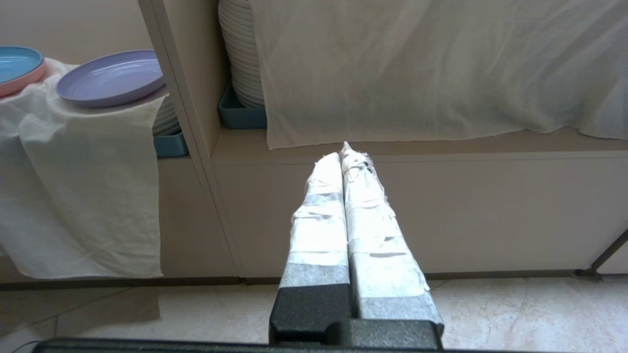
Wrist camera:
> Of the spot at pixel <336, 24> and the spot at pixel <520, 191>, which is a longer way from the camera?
spot at pixel <520, 191>
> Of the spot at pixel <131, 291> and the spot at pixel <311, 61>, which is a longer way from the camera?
spot at pixel <131, 291>
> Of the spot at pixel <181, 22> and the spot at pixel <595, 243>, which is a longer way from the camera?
spot at pixel <595, 243>
